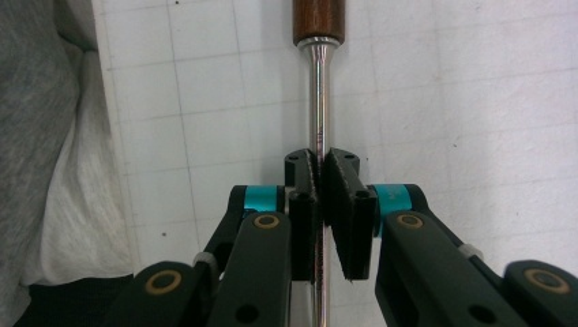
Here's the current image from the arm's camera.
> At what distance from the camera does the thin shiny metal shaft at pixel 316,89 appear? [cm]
10.0 centimeters
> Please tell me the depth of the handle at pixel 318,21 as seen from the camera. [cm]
8.5 centimeters
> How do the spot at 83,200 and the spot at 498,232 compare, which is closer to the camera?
The spot at 498,232
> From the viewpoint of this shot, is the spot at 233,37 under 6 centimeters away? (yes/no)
No
